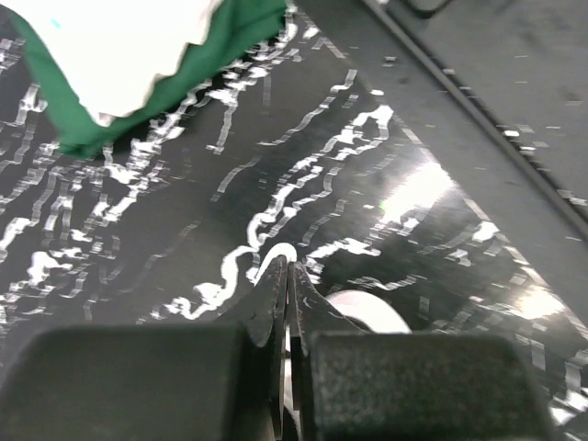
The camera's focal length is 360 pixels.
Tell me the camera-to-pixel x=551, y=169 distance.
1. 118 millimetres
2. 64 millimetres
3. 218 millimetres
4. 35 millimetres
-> 3.
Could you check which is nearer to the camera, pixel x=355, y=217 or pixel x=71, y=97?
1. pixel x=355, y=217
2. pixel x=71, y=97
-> 1.
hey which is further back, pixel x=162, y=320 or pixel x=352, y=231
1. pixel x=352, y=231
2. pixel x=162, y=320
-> 2.
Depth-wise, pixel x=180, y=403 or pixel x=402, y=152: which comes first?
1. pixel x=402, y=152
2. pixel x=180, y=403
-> 2.
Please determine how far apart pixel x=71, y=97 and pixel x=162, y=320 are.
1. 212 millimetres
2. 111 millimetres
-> 1.
